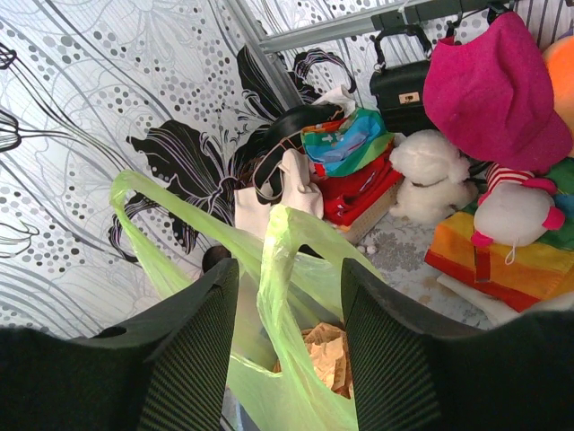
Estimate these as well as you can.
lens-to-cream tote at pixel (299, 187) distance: 0.775 m.
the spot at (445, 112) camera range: 0.503 m.
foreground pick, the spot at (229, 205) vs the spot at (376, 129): The spot at (376, 129).
